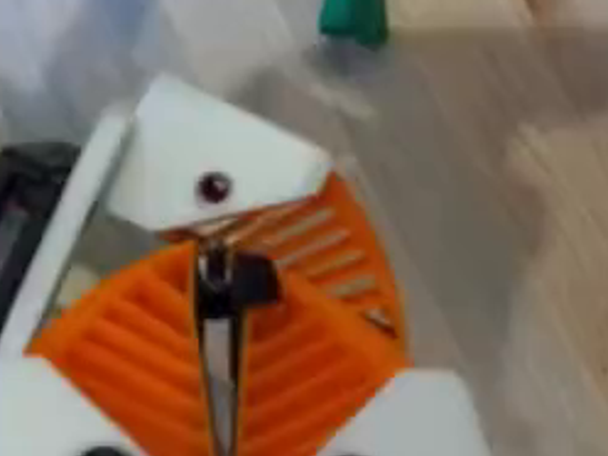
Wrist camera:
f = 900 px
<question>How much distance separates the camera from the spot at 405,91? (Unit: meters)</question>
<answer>Depth: 0.399 m.</answer>
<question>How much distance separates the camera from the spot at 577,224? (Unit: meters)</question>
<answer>Depth: 0.403 m.</answer>
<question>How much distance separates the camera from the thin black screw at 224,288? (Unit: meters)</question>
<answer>Depth: 0.181 m.</answer>
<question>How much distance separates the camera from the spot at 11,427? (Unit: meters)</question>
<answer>Depth: 0.141 m.</answer>
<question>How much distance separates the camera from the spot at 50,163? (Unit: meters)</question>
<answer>Depth: 0.229 m.</answer>
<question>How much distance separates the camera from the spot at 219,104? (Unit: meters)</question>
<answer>Depth: 0.232 m.</answer>
